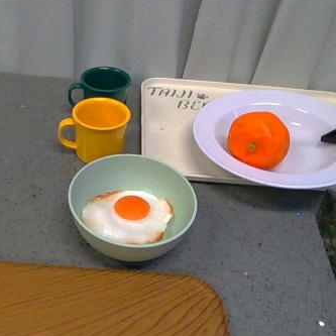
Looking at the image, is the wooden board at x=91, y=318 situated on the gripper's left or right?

Left, that's it.

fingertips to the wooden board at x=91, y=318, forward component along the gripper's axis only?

Around 14.2 centimeters to go.

